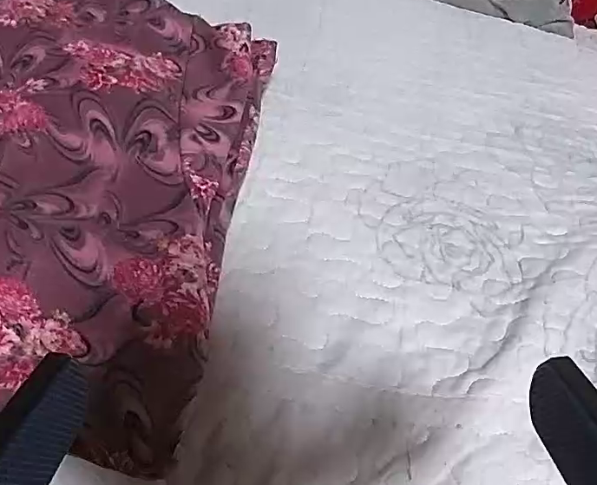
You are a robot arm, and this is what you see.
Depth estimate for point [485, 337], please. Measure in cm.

25.8 cm

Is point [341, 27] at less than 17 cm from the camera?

No

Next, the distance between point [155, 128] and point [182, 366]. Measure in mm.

132 mm

